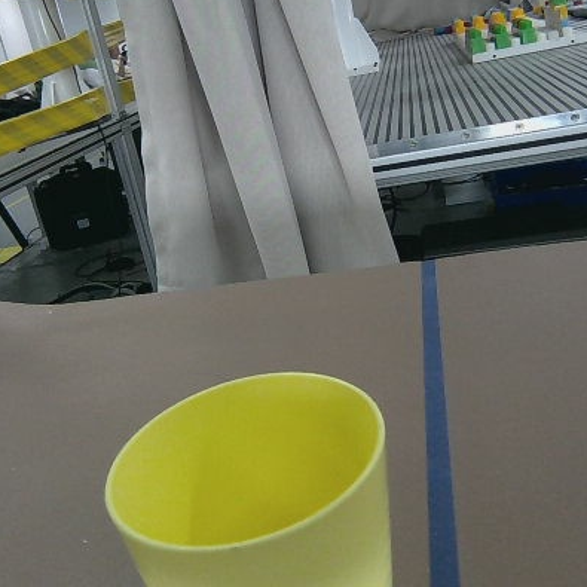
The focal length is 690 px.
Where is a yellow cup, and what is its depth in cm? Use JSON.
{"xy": [254, 483], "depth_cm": 23.2}
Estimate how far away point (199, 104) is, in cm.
106.0
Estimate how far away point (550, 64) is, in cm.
153.4
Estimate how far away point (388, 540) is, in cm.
19.1
